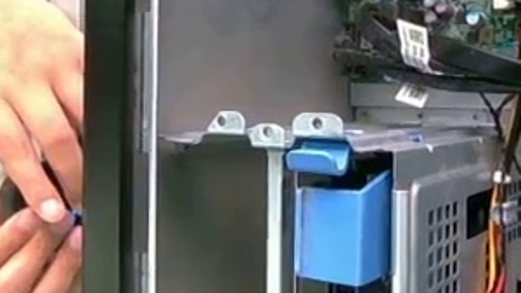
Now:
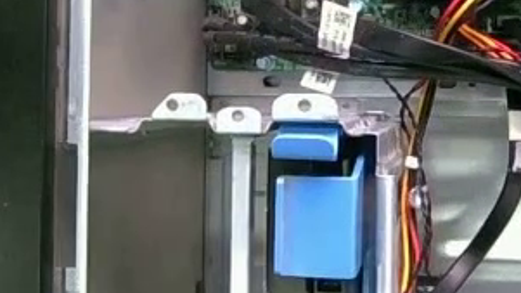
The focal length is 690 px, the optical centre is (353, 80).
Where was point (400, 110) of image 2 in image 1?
[493, 123]
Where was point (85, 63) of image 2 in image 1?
[154, 86]
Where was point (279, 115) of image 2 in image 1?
[297, 131]
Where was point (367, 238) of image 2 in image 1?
[389, 249]
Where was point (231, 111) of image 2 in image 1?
[262, 127]
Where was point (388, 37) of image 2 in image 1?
[462, 52]
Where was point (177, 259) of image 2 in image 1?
hidden
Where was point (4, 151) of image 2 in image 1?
[98, 156]
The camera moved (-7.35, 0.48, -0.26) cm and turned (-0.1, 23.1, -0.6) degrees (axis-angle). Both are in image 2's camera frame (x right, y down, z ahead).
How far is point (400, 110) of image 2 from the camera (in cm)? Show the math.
Same point in image 1: (493, 123)
Lens distortion: small
Without the rotation = (493, 123) rotated by (0.1, -23.1, 0.6) degrees = (211, 122)
Disparity in x = 211 - 400 = -189 px
Pixels from centre = 211 - 353 = -142 px
Depth = (focal length × move right - pixels from centre × move ahead) / disparity = (690 × (-7.35) - (-142) × (-0.26)) / (-189) = (-5071.5 - 36.92) / (-189) = -5108.42 / (-189) = 27.0 cm
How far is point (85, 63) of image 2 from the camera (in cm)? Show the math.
Same point in image 1: (154, 86)
Lens distortion: small
Without the rotation = (154, 86) rotated by (0.1, -23.1, 0.6) degrees = (-210, 82)
Disparity in x = -210 - 85 = -295 px
Pixels from centre = -210 - 353 = -563 px
Depth = (focal length × move right - pixels from centre × move ahead) / disparity = (690 × (-7.35) - (-563) × (-0.26)) / (-295) = (-5071.5 - 146.38) / (-295) = -5217.88 / (-295) = 17.7 cm
